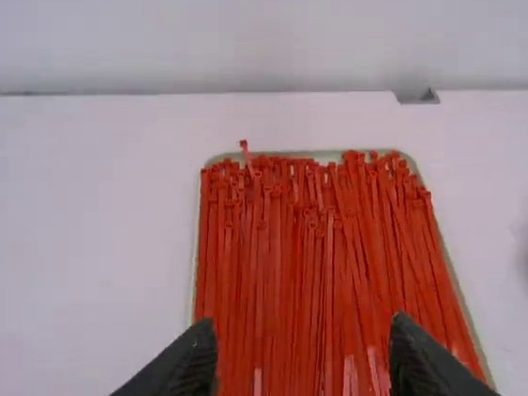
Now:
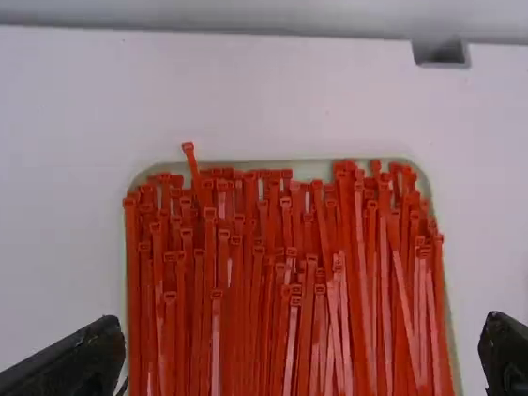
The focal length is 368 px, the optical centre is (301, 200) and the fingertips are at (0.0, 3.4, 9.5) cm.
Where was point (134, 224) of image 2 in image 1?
[206, 184]
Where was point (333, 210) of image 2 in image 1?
[345, 180]
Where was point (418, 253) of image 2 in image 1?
[414, 207]
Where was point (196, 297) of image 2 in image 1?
[247, 228]
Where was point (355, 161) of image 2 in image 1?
[359, 151]
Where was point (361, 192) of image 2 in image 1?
[364, 168]
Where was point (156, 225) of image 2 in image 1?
[220, 187]
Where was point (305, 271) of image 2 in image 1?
[326, 215]
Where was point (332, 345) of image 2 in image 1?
[350, 263]
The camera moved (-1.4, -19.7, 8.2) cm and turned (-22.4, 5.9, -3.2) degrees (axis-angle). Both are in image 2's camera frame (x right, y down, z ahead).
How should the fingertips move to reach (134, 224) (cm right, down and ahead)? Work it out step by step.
Match in image 1: (206, 184)
Lens distortion: small
Corrected for the turn = (206, 184) rotated by (22.4, -5.9, 3.2) degrees = (157, 18)
Shift in y = 18 - 224 = -206 px
Pixels from centre = 18 - 200 = -182 px
Depth = (focal length * move down - pixels from centre * move ahead) / shift = (368 * (-19.7) - (-182) * 8.2) / (-206) = (-7249.6 - (-1492.4)) / (-206) = -5757.2 / (-206) = 27.9 cm
Right of the camera = (x - centre x) * depth / focal length = (134 - 301) * 27.9 / 368 = -12.7 cm
Down from the camera = (y - centre y) * depth / focal length = (224 - 200) * 27.9 / 368 = 1.8 cm
Offset = (right, down, depth) - fingertips = (-12.7, 1.8, 27.9) - (0.0, 3.4, 9.5) = (-12.7, -1.6, 18.4) cm
If I closed now, would that point be between the fingertips? no
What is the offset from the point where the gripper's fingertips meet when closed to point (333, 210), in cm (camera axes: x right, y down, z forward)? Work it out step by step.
Match in image 1: (345, 180)
Lens distortion: small
Corrected for the turn = (345, 180) rotated by (22.4, -5.9, 3.2) degrees = (314, 27)
Shift in y = 27 - 210 = -183 px
Pixels from centre = 27 - 200 = -173 px
Depth = (focal length * move down - pixels from centre * move ahead) / shift = (368 * (-19.7) - (-173) * 8.2) / (-183) = (-7249.6 - (-1418.6)) / (-183) = -5831 / (-183) = 31.9 cm
Right of the camera = (x - centre x) * depth / focal length = (333 - 301) * 31.9 / 368 = 2.8 cm
Down from the camera = (y - centre y) * depth / focal length = (210 - 200) * 31.9 / 368 = 0.9 cm
Offset = (right, down, depth) - fingertips = (2.8, 0.9, 31.9) - (0.0, 3.4, 9.5) = (2.8, -2.5, 22.4) cm
If I closed now, would that point be between the fingertips? no
